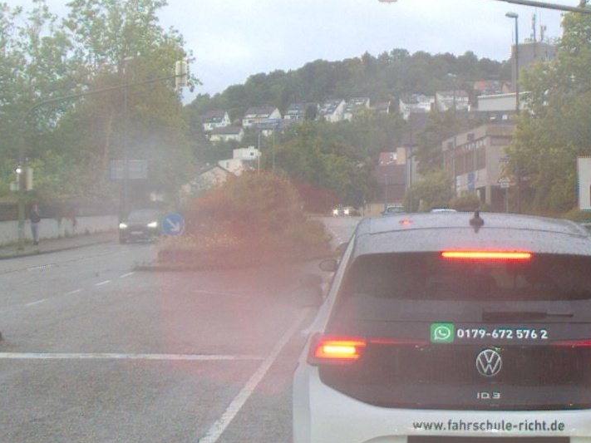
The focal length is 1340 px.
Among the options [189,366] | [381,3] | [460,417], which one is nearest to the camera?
[460,417]

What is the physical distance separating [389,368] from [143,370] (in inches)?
329

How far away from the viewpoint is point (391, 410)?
228 inches

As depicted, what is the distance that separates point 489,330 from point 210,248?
30984mm

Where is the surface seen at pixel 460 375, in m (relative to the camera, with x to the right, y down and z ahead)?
(0.70, 0.63, 5.69)

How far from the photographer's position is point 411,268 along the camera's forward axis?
5.83 meters

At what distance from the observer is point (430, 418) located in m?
5.71

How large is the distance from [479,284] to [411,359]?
42cm

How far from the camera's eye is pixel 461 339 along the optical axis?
5.74 metres

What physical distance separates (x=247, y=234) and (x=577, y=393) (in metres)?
32.8

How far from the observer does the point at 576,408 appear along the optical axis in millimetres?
5667

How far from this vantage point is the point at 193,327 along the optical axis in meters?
18.9

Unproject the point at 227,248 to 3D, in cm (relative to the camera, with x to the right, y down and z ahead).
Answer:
(-181, 68, 3655)

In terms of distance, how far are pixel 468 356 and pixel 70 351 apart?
10.4 metres

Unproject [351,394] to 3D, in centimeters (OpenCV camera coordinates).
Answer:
(24, 72, 583)

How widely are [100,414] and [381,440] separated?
549 centimetres

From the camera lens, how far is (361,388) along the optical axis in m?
5.78

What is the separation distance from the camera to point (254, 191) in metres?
41.7

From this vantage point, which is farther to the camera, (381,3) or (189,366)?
(381,3)

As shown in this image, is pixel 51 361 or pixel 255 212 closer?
pixel 51 361

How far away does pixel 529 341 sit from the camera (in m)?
5.69

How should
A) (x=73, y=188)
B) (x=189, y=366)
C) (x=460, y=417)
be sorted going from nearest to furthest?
(x=460, y=417) < (x=189, y=366) < (x=73, y=188)
